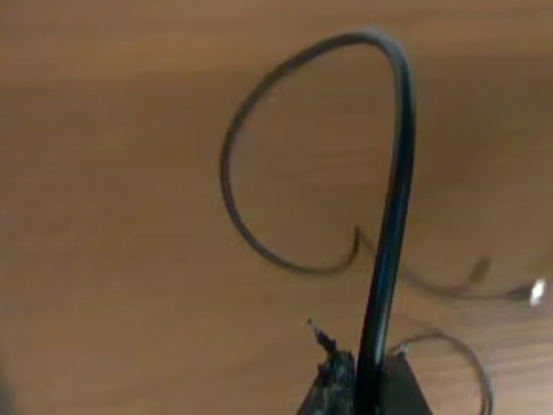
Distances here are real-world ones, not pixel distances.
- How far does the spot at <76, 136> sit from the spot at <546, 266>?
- 38.6 centimetres
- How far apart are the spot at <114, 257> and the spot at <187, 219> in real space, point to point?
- 5.7 centimetres
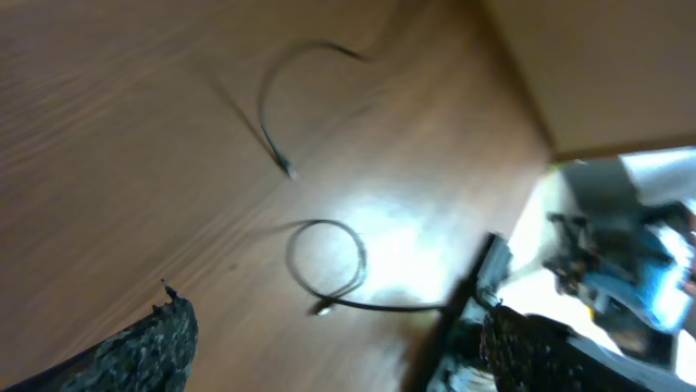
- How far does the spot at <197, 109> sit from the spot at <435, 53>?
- 41.1 centimetres
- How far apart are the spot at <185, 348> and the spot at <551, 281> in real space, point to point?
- 273.7 centimetres
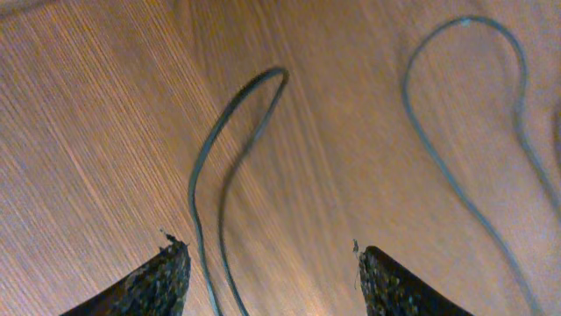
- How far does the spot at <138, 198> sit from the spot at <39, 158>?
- 6.1 centimetres
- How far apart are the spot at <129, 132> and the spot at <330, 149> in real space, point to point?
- 14.4 centimetres
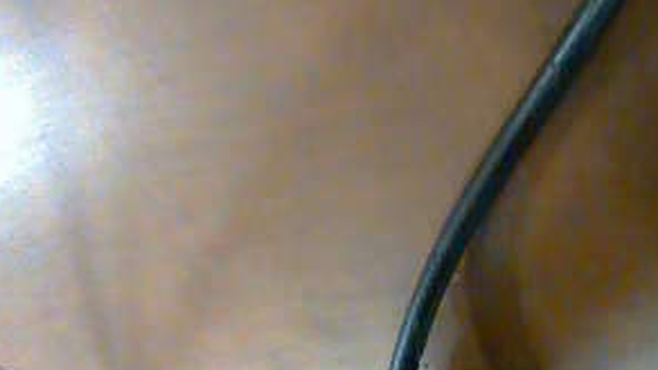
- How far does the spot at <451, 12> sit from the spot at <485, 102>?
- 1.1 centimetres
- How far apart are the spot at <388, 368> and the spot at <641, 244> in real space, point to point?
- 3.9 centimetres
